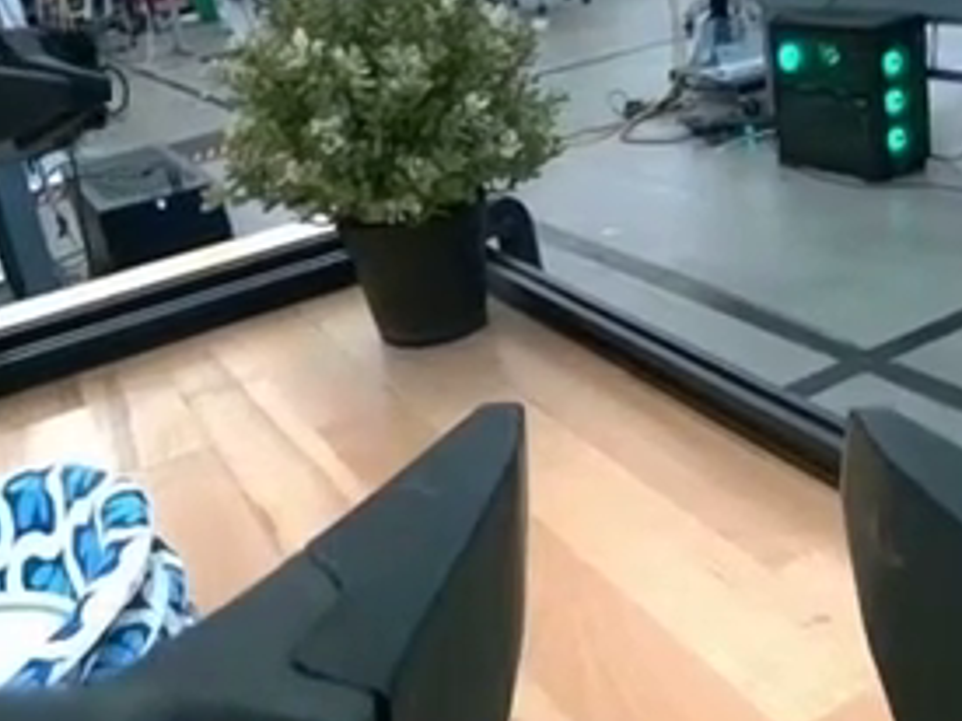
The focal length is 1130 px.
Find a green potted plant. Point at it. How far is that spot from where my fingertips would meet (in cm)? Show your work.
Where the fingertips would meet: pixel (687, 476), depth ≈ 10.9 cm
Green potted plant: pixel (397, 110), depth ≈ 56.9 cm
Ahead = object depth - fingertip depth = 56.9 - 10.9 = 46.0 cm
Right of the fingertips ≈ -10.2 cm
Down from the fingertips ≈ -10.7 cm
Straight-line distance = √(ahead² + right² + down²) = √(46.0² + (-10.2)² + (-10.7)²) = 48.3 cm
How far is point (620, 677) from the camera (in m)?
0.369
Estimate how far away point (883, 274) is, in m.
2.964
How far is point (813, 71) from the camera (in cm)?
366.6
